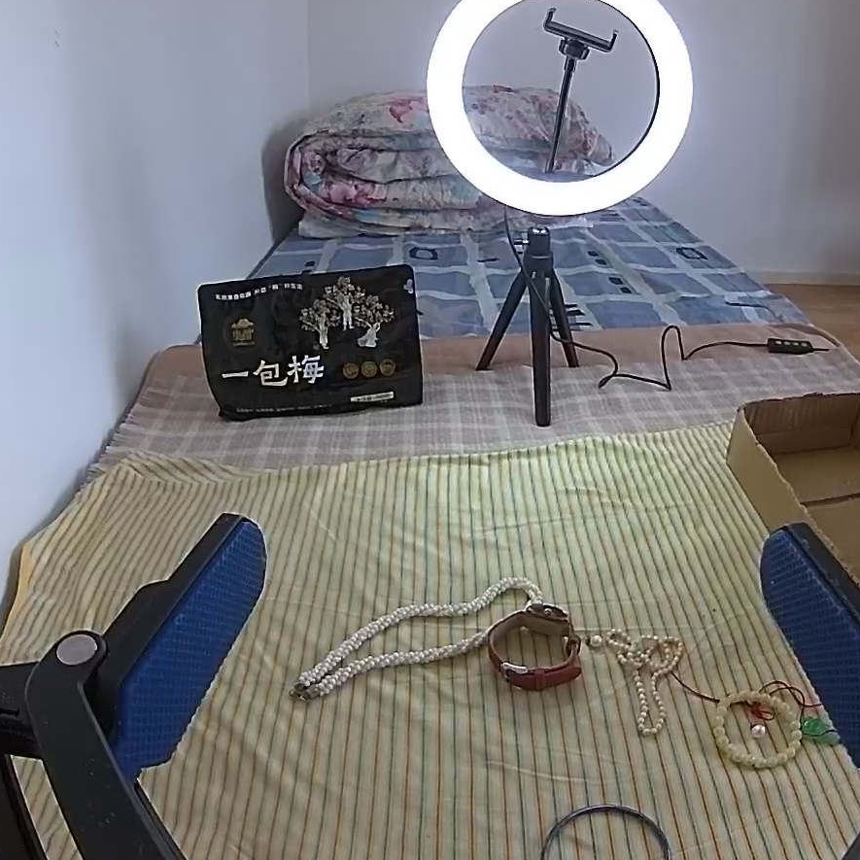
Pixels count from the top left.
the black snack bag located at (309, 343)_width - 15cm
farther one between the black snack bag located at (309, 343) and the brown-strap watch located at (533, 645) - The black snack bag
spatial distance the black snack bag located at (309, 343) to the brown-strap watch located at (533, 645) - 38cm
